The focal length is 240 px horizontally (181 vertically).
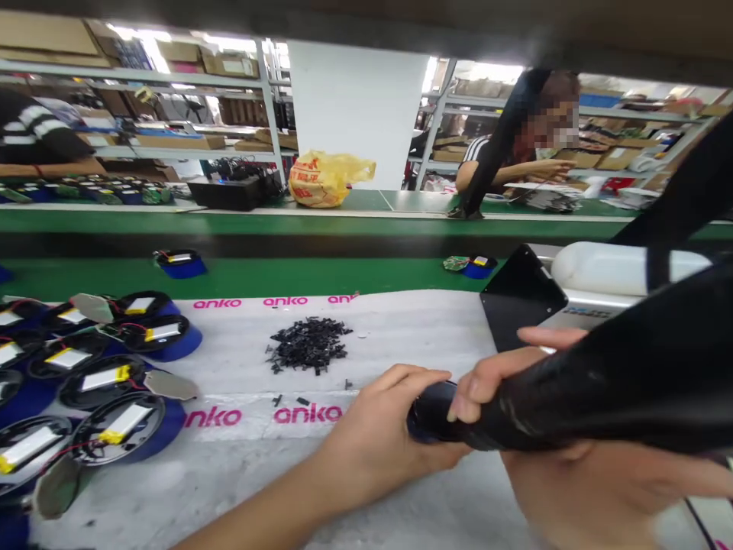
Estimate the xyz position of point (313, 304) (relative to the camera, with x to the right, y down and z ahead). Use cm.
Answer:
(-8.0, 5.9, 35.9)

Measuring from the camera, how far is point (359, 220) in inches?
28.59

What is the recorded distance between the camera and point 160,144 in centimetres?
152.4

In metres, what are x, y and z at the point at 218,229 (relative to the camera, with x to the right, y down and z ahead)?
(-0.411, -0.167, 0.651)

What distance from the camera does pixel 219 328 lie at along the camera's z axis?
31.1 centimetres

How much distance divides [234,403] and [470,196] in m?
0.78

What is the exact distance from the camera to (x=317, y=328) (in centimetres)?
31.3

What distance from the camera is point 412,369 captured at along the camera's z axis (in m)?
0.23

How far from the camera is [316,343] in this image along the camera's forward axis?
0.29 m

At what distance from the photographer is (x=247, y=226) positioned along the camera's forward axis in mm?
669

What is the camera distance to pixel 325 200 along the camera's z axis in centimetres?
69.3

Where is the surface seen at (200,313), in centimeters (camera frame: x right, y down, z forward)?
(-23.4, 7.2, 33.1)

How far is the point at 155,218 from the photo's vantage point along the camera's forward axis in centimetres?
62.2
